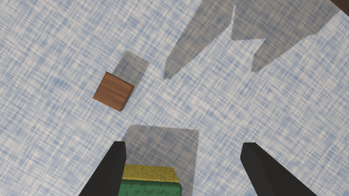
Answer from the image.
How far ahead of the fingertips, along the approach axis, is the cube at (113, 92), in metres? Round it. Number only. 0.04
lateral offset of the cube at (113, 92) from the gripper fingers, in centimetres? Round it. left 5
